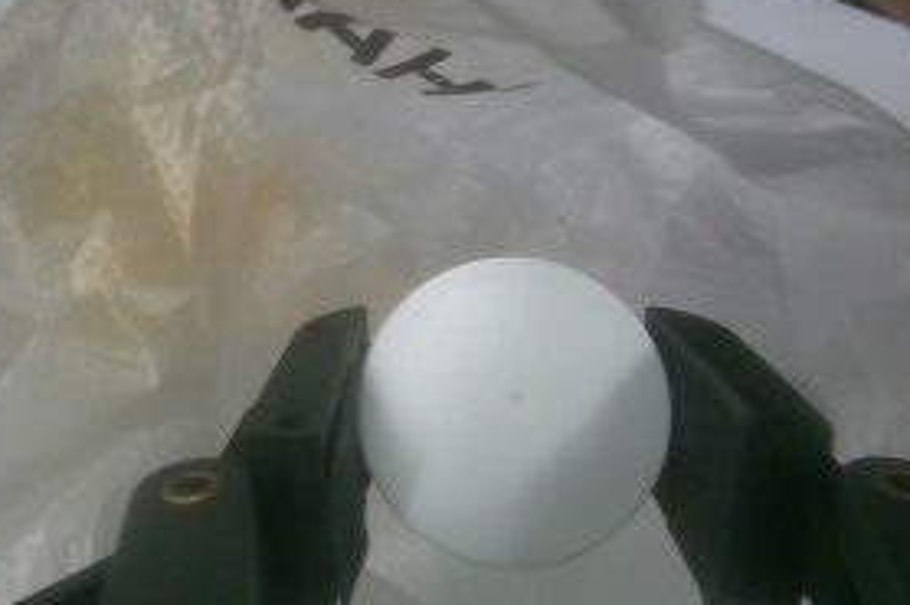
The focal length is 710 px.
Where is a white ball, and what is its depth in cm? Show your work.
Position in the image: (515, 407)
Edges: (361, 413), (669, 413)
Size in pixels = 669 − 361 = 308 px
Real size ≈ 3.3 cm
Distance = focal length × real size / size in pixels = 710 × 3.3 / 308 = 7.6 cm
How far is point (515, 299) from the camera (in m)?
0.080
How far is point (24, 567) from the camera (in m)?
0.144
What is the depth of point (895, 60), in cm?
36.0
